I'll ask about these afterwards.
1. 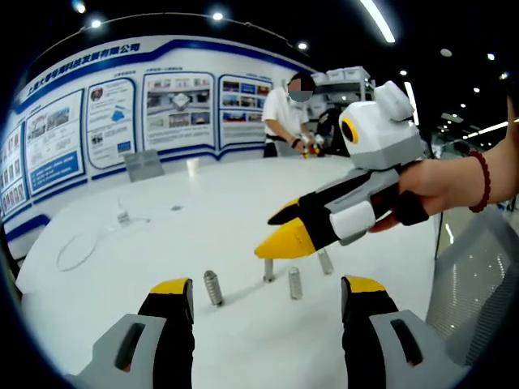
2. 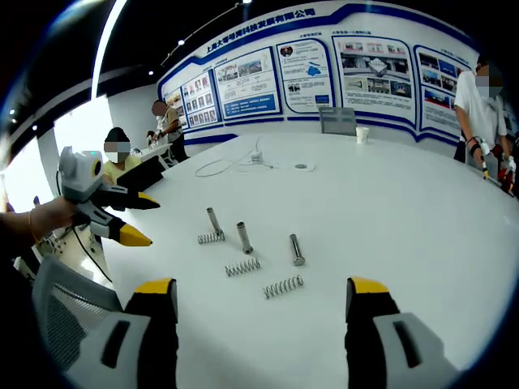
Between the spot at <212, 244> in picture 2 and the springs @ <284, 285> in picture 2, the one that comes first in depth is the springs @ <284, 285> in picture 2.
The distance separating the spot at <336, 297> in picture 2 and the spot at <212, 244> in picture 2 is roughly 0.2 metres.
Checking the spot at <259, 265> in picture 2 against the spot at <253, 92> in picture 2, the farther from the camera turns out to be the spot at <253, 92> in picture 2.
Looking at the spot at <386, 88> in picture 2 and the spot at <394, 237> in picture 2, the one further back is the spot at <386, 88> in picture 2.
